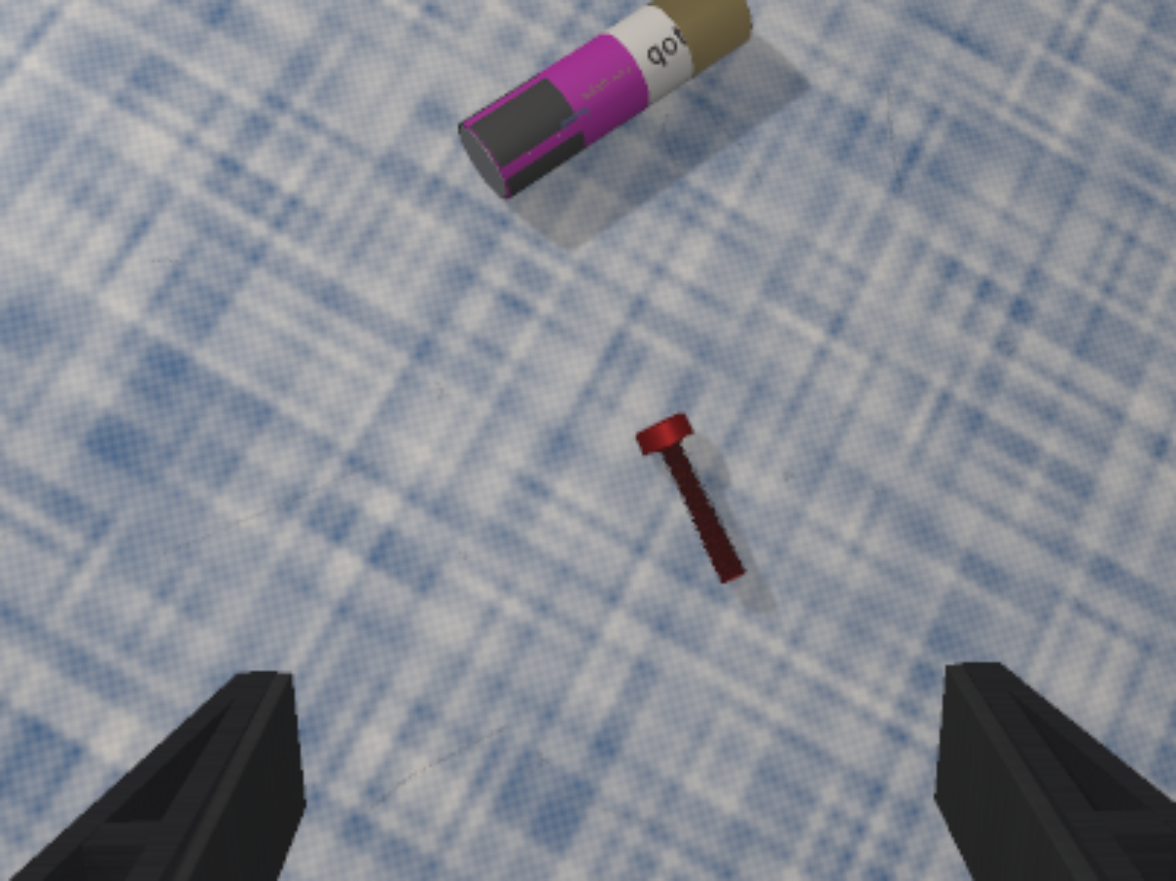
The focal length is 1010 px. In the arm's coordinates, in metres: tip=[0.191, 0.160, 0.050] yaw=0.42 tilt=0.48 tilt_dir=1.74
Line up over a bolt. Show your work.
Bolt: pixel (693, 491)
Spot straight below the gripper: (552, 656)
Offset right in the picture ~ 0.027 m
Offset up in the picture ~ 0.032 m
Picture right, in the arm's axes = (cos(yaw), sin(yaw)) = (cos(0.42), sin(0.42)) = (0.913, 0.408)
Picture up, in the arm's axes = (-sin(yaw), cos(yaw)) = (-0.408, 0.913)
Move = offset right * picture right + offset up * picture up = 0.027 * (0.913, 0.408) + 0.032 * (-0.408, 0.913) = (0.012, 0.040) m
Target = tip + move = (0.191, 0.160) + (0.012, 0.040) = (0.203, 0.200) m
Length of the move = sqrt(0.012**2 + 0.040**2) = 0.042 m
Lined up before the move (within 0.02 m)? 0.042 >= 0.02, so no
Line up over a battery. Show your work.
Battery: pixel (605, 83)
Spot straight below the gripper: (552, 656)
Offset right in the picture ~ 0.010 m
Offset up in the picture ~ 0.114 m
Picture right, in the arm's axes = (cos(yaw), sin(yaw)) = (cos(0.42), sin(0.42)) = (0.913, 0.408)
Picture up, in the arm's axes = (-sin(yaw), cos(yaw)) = (-0.408, 0.913)
Move = offset right * picture right + offset up * picture up = 0.010 * (0.913, 0.408) + 0.114 * (-0.408, 0.913) = (-0.037, 0.108) m
Target = tip + move = (0.191, 0.160) + (-0.037, 0.108) = (0.154, 0.268) m
Length of the move = sqrt((-0.037)**2 + 0.108**2) = 0.114 m
Lined up before the move (within 0.02 m)? 0.114 >= 0.02, so no
